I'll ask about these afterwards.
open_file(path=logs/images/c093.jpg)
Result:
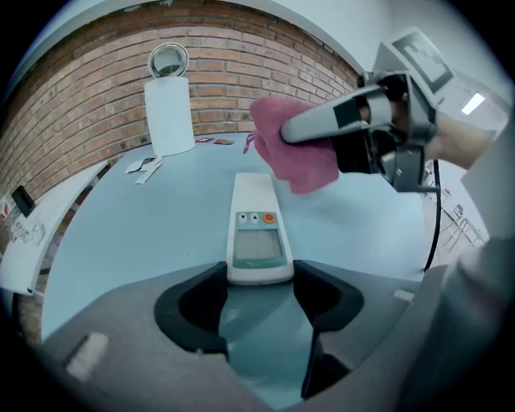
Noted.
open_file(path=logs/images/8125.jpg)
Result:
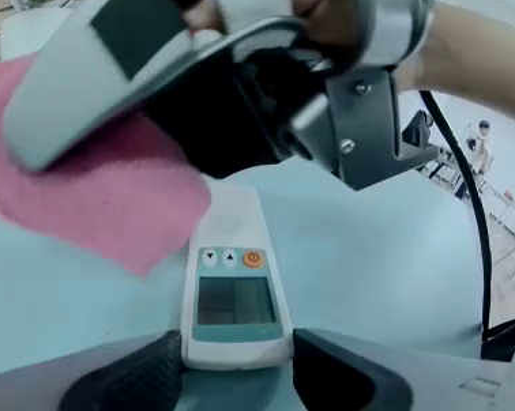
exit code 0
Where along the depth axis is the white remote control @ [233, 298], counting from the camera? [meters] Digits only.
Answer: 0.091
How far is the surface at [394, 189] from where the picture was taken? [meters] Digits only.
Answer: 0.286
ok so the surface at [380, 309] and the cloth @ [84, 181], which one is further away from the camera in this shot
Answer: surface at [380, 309]
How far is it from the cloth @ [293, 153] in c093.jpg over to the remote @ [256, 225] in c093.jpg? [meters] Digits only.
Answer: 0.086
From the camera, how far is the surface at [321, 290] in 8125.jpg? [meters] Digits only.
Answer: 0.128
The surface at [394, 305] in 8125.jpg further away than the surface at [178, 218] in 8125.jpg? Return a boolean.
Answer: True
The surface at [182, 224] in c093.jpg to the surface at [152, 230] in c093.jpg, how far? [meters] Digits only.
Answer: 0.040
